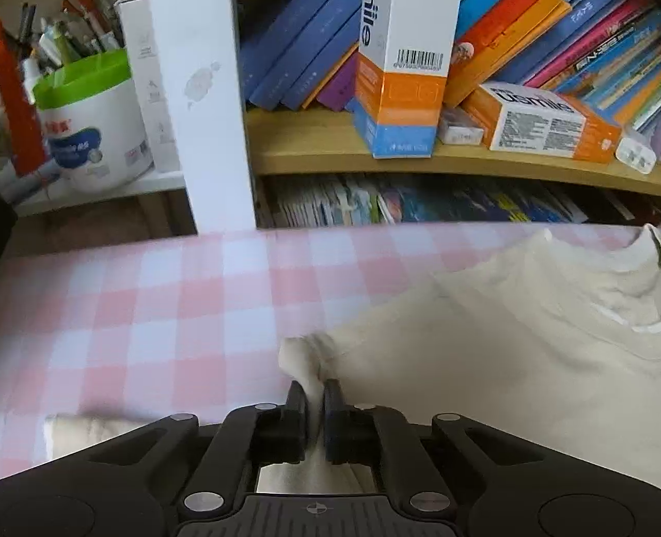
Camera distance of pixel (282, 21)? 222 millimetres
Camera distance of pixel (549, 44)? 241 millimetres
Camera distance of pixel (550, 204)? 376 millimetres
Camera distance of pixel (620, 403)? 155 millimetres
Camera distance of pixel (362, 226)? 242 millimetres
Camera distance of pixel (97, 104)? 213 millimetres
